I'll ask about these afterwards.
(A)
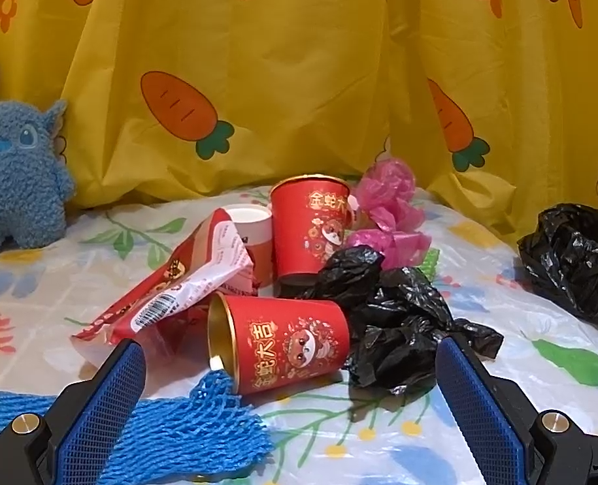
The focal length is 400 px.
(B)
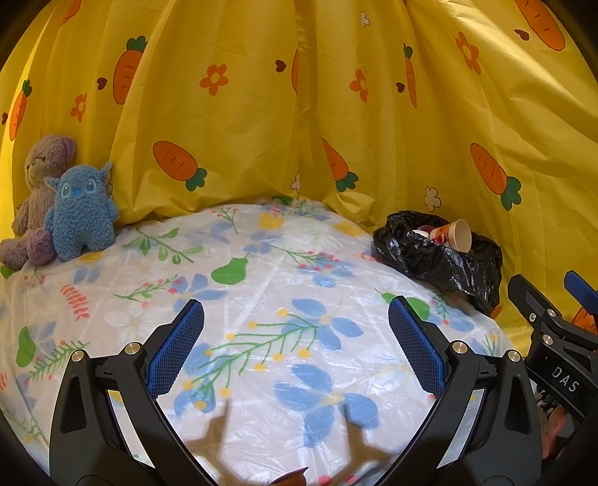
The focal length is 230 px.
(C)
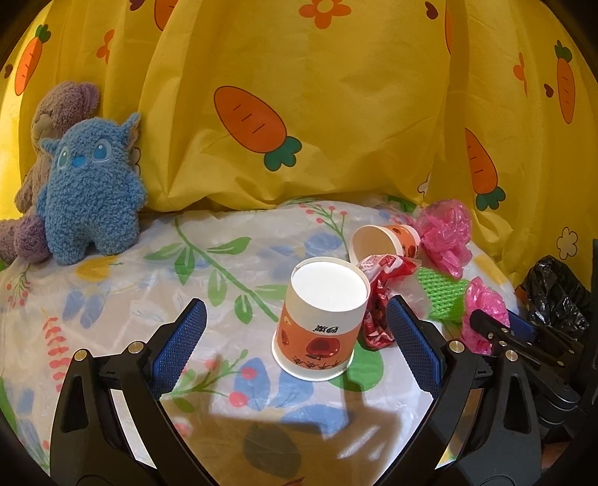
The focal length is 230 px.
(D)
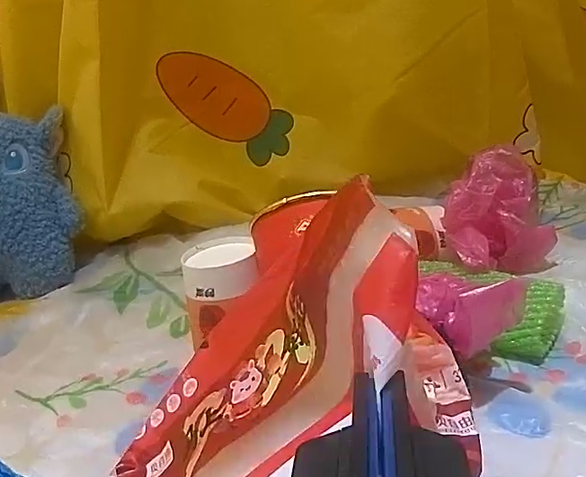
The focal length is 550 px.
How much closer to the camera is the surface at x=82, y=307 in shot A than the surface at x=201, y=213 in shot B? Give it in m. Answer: 0.179 m
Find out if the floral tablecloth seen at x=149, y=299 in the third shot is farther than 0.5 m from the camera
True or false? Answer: False
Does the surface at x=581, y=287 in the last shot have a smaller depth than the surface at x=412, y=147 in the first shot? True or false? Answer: True
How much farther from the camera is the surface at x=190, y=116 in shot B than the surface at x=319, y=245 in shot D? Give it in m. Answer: 0.295 m
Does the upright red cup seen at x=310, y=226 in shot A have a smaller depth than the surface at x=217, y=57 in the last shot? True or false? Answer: True
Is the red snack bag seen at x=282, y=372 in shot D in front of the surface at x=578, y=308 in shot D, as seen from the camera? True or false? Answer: True
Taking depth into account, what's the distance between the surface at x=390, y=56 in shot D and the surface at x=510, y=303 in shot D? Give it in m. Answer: 0.296 m
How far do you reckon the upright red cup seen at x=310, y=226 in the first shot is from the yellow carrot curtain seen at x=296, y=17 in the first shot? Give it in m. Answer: 0.327 m
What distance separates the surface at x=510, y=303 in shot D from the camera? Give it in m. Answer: 0.263 m
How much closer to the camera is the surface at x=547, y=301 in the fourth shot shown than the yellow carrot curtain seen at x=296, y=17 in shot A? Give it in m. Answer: 0.161 m
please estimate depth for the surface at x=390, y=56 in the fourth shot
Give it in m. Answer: 0.481 m
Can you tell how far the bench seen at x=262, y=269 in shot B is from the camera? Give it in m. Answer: 0.377 m
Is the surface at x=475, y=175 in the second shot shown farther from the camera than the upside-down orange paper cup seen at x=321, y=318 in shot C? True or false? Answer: True
